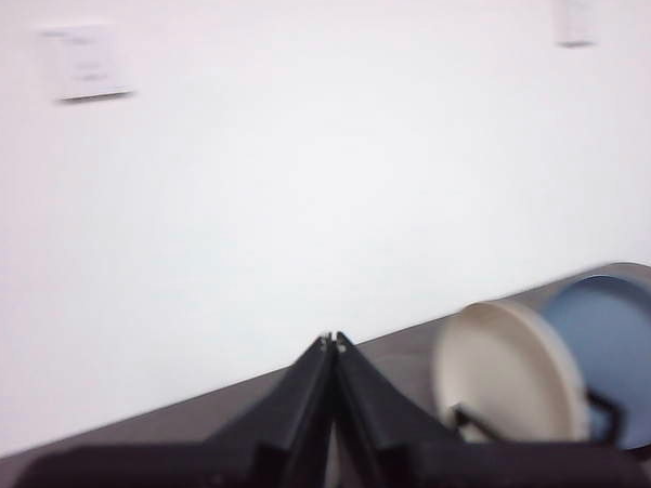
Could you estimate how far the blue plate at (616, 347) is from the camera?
0.569m

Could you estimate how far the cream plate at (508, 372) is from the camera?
0.525m

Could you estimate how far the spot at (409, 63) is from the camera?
0.810m

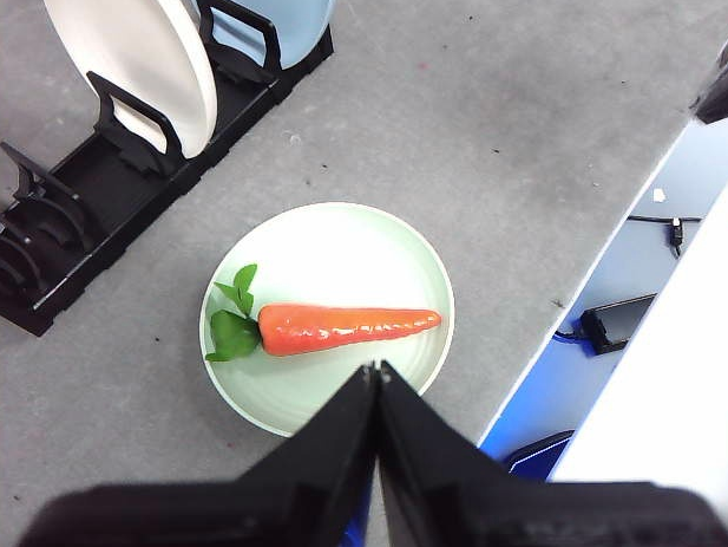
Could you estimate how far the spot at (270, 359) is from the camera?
0.426m

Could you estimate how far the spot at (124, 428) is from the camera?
0.429m

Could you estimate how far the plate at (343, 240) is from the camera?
0.468m

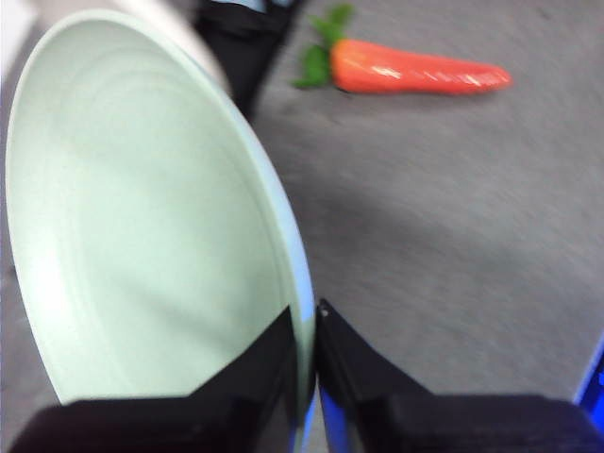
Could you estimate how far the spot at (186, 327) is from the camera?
0.185m

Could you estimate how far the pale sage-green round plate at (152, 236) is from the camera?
0.186m

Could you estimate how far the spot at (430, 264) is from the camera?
0.328m

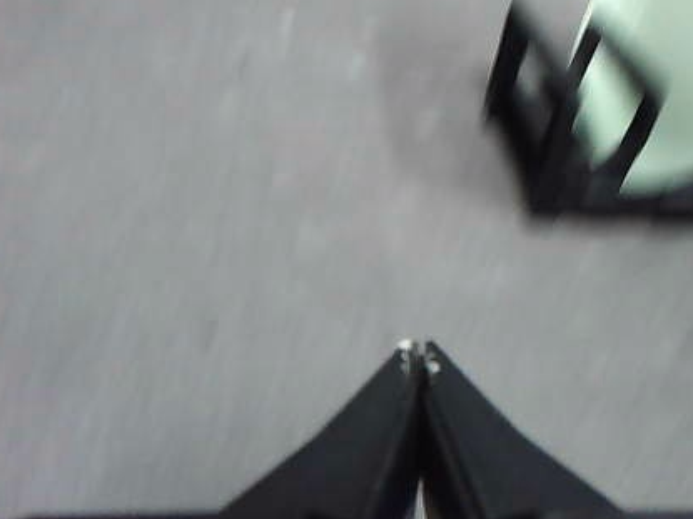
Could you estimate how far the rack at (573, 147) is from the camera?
0.393m

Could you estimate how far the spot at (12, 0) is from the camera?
0.550m

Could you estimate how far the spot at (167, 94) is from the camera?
0.474m

